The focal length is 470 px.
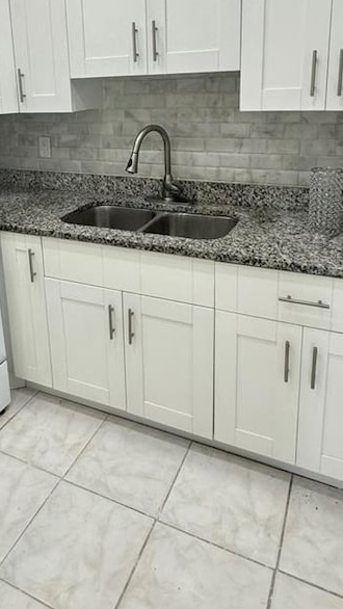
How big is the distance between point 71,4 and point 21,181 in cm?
111

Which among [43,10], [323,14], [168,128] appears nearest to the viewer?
[323,14]

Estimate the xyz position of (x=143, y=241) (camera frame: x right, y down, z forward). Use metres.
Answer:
(-0.11, -0.25, 1.78)

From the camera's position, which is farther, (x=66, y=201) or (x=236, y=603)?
(x=66, y=201)

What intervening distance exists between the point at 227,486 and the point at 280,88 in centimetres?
150

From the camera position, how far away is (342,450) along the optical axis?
1.88 metres

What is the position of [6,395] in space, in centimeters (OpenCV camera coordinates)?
(-78, 40, 229)

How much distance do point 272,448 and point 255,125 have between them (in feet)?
4.26

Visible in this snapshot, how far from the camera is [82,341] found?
212cm

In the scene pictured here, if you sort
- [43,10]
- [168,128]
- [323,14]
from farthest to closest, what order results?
[168,128] → [43,10] → [323,14]

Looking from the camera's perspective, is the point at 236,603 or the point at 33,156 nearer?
the point at 236,603

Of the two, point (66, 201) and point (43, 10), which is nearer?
point (43, 10)

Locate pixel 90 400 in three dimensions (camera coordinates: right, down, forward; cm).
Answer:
(-38, 41, 227)

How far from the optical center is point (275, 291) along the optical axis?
1.69 metres

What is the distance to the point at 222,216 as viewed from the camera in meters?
2.09

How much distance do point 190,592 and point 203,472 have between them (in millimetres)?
450

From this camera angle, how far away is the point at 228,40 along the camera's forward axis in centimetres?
159

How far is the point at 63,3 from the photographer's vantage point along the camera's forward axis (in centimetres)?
173

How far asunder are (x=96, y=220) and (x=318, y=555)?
1.53m

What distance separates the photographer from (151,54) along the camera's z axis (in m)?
1.70

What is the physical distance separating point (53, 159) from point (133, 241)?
99cm

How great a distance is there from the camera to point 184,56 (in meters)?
1.67

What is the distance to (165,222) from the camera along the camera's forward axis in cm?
220
